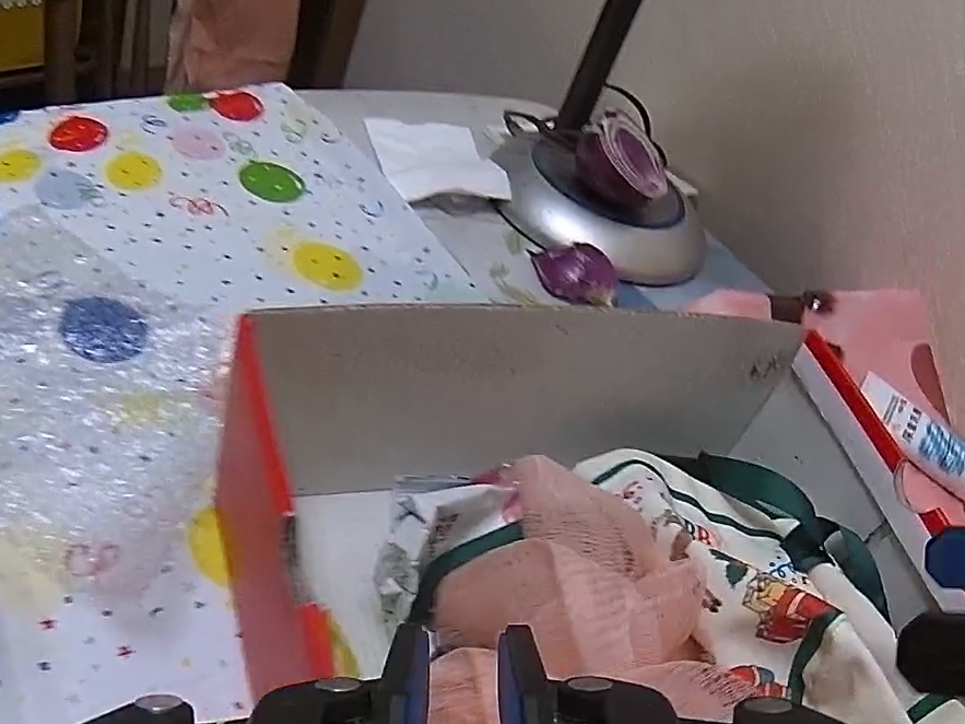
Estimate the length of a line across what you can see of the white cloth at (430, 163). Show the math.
Actual size ≈ 8.8 cm
Edges: (378, 159), (501, 169)
Size in the image = sqrt((501 - 378)^2 + (169 - 159)^2) = 123 px
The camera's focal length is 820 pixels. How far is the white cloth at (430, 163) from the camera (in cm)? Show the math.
Depth = focal length * actual size / size in the image = 820 * 8.8 / 123 = 58.7 cm
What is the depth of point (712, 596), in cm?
25.1
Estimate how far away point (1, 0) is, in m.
1.352
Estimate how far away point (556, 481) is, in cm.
25.4
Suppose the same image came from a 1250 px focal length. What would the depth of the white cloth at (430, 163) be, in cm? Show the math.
Depth = focal length * actual size / size in the image = 1250 * 8.8 / 123 = 89.4 cm
